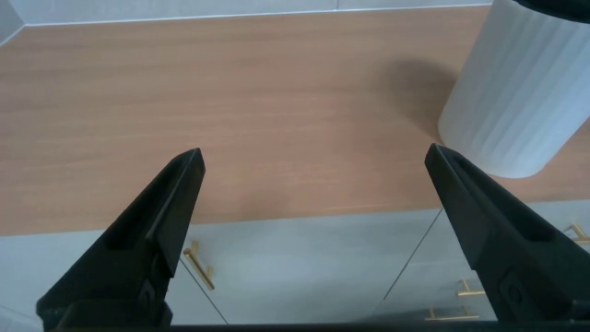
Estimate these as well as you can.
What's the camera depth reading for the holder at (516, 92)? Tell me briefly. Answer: Approximately 32.6 cm.
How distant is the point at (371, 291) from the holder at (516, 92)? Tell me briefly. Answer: The distance is about 54.7 cm.
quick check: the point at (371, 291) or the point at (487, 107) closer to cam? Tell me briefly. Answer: The point at (487, 107), by the look of it.
